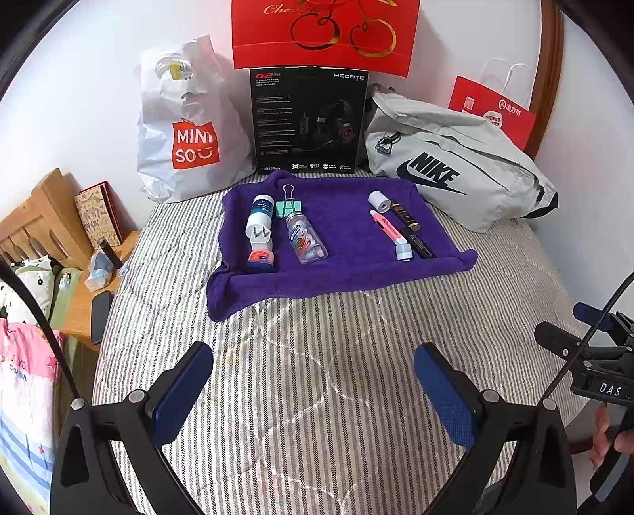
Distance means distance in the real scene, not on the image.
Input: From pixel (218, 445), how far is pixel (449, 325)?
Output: 319 mm
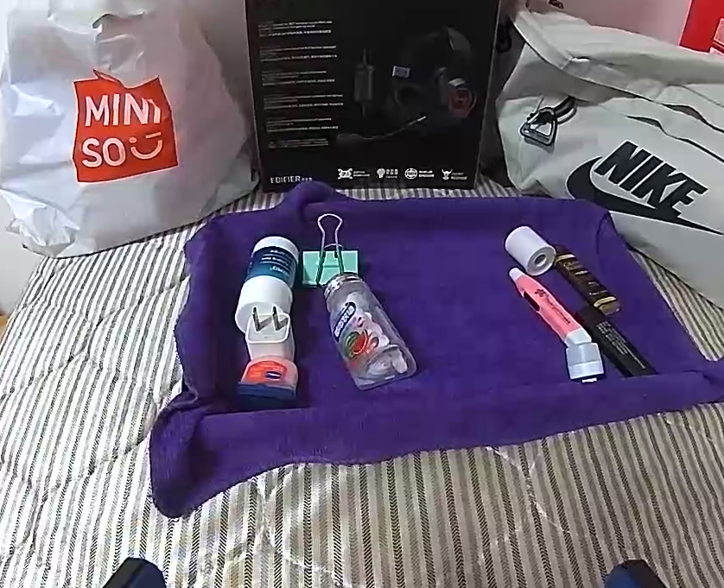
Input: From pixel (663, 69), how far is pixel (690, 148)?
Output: 77 mm
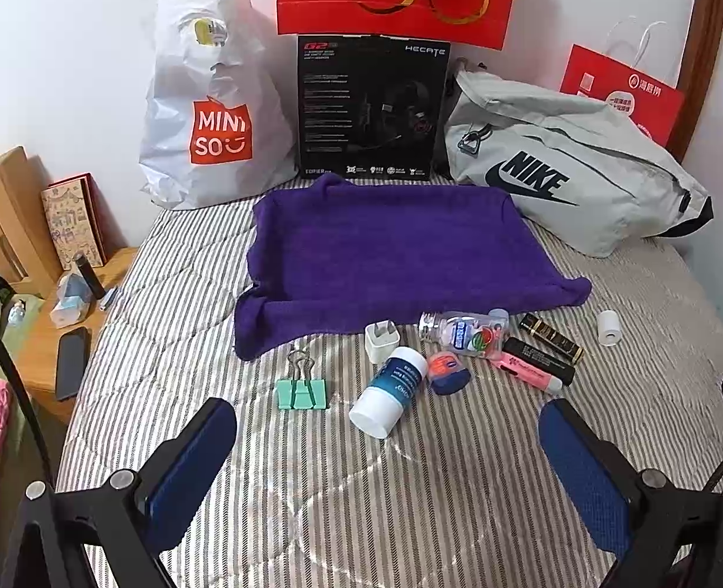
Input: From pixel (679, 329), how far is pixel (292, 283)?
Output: 525 mm
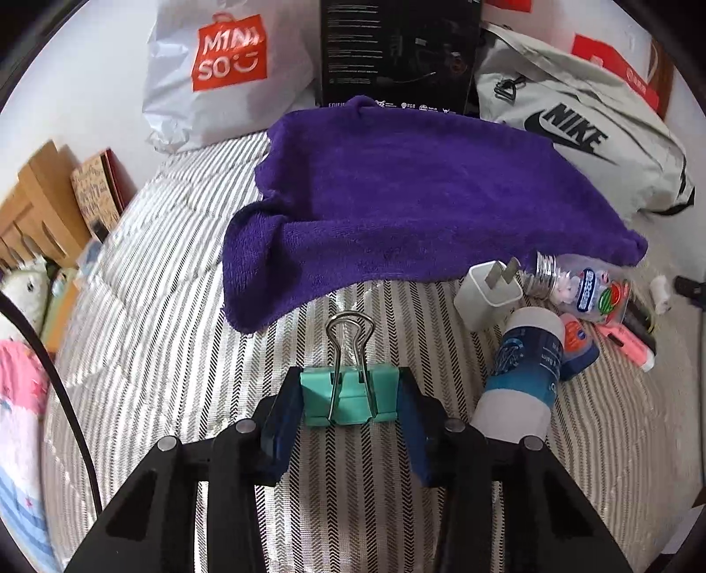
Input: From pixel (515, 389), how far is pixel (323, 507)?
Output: 95 mm
